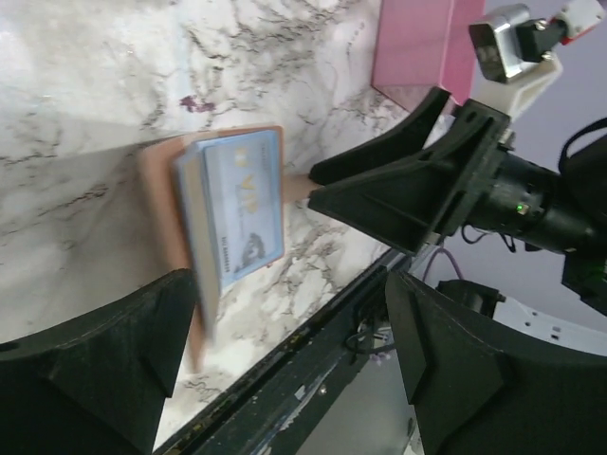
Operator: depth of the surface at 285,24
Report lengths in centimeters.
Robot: 26.4cm
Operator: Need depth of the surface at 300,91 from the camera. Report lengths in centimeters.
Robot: 29.3cm
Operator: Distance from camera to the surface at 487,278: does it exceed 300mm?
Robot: Yes
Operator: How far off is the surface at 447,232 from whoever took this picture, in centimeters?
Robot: 25.2cm
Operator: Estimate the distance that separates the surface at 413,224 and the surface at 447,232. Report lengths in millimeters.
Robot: 25mm
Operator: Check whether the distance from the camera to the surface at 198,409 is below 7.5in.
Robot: No
